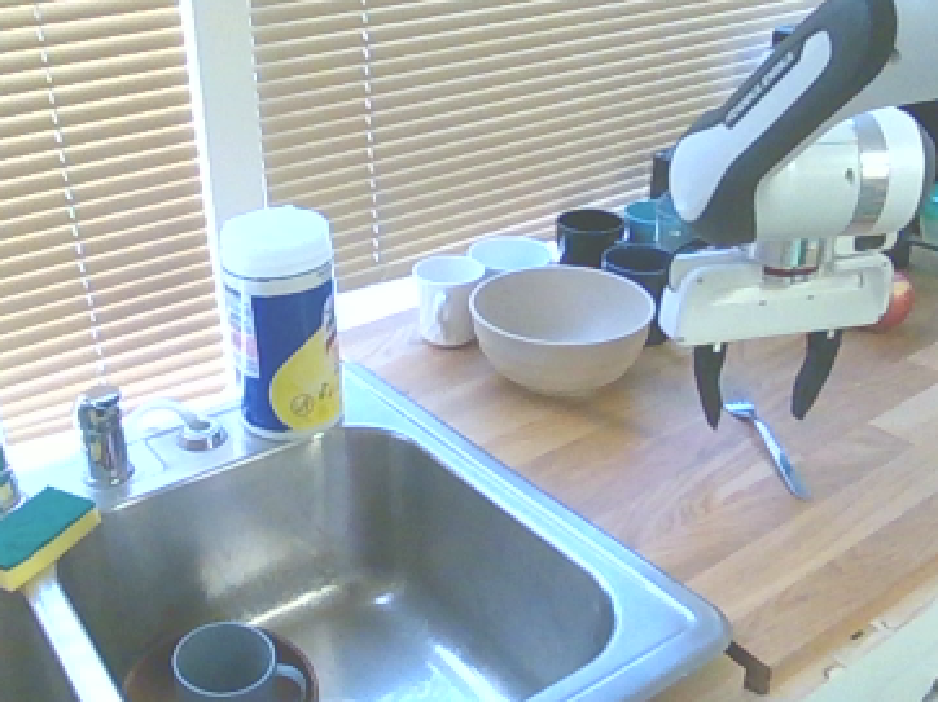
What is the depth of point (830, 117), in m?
0.612
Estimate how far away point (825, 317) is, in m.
0.888
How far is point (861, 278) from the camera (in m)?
0.880
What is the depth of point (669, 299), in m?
0.874
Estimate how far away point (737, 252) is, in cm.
86.2
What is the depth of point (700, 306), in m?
0.867
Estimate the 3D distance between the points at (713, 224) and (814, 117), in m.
0.126
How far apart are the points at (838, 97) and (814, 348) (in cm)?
38.3
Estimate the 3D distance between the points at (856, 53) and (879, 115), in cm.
18.3
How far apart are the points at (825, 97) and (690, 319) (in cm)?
30.9
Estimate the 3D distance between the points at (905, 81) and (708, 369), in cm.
38.6
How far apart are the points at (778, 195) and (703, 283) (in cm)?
16.2
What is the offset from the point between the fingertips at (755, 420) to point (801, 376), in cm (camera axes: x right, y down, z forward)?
3.8, -4.2, -1.2
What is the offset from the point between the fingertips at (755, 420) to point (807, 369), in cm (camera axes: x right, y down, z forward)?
3.8, -5.0, -2.2
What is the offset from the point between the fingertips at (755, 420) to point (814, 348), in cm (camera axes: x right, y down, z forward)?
3.7, -7.0, -3.8
